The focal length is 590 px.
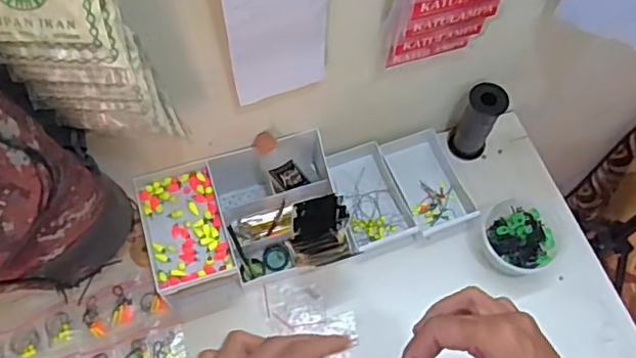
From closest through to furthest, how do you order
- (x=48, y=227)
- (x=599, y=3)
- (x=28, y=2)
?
(x=28, y=2) → (x=48, y=227) → (x=599, y=3)

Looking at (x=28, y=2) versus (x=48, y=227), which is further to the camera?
(x=48, y=227)

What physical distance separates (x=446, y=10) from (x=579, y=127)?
0.781 m

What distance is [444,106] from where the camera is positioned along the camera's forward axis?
771 millimetres

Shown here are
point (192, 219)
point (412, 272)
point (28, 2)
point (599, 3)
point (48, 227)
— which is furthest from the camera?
point (412, 272)

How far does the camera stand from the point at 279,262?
0.742 m

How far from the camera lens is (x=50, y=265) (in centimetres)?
58.2

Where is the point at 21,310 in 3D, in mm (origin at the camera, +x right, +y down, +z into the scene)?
(-362, 161, 716)

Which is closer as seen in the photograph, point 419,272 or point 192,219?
point 192,219

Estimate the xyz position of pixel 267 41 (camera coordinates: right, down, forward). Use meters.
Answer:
(-0.045, -0.123, 0.522)

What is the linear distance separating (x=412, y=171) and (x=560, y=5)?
0.274 m

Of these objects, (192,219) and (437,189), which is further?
(437,189)

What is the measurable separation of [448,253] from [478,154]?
15.2cm

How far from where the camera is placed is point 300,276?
73.9 centimetres

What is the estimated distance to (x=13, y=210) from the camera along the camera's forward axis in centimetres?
44.4

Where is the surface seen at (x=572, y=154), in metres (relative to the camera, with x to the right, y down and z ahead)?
(0.547, -0.052, 1.258)

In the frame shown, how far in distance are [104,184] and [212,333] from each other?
0.235m

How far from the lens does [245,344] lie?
0.383 metres

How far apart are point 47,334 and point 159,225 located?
18.9cm

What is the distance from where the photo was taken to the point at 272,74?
0.575 meters

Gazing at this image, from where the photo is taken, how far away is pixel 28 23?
0.375 meters

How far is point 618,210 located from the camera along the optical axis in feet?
3.932

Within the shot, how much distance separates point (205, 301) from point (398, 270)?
0.245 metres
